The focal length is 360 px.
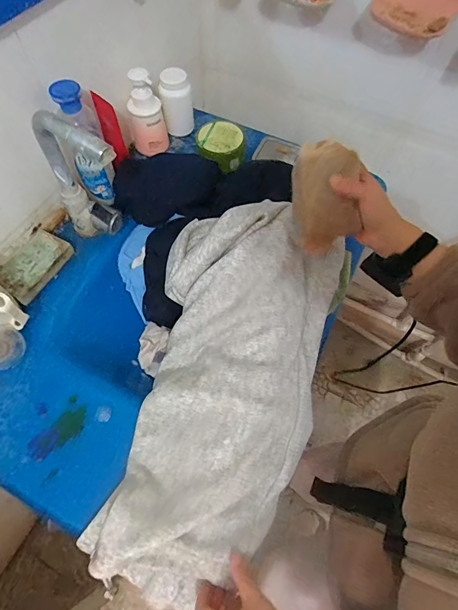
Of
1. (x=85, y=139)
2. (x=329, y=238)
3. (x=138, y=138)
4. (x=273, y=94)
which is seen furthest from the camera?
(x=273, y=94)

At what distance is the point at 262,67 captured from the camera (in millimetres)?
800

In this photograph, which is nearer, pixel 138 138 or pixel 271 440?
pixel 271 440

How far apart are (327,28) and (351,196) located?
39.4 cm

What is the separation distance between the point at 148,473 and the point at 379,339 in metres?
1.043

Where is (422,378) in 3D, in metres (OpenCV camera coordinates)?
(0.691, 0.259, 1.270)

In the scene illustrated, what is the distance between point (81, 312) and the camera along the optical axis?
0.615 metres

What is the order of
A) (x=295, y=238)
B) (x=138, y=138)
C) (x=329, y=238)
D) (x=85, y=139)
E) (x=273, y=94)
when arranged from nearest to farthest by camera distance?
(x=85, y=139), (x=329, y=238), (x=295, y=238), (x=138, y=138), (x=273, y=94)

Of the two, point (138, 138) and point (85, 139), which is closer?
point (85, 139)

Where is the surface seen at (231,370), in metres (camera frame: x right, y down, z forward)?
(0.005, 0.092, 0.514)

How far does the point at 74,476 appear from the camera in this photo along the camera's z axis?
1.626 ft

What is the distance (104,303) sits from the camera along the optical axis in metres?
0.652

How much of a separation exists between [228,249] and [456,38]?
1.786ft

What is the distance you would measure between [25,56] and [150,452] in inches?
21.37

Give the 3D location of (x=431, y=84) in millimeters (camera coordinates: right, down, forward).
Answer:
(374, -407, 636)

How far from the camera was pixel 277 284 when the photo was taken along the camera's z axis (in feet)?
1.787

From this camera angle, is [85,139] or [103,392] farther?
[103,392]

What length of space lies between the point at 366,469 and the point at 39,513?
417 millimetres

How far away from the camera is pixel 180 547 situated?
41.3cm

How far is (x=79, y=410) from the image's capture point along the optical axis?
532 millimetres

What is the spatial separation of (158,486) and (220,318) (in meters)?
0.235

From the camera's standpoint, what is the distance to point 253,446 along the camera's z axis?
46.6 cm

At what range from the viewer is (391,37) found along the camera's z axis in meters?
0.568
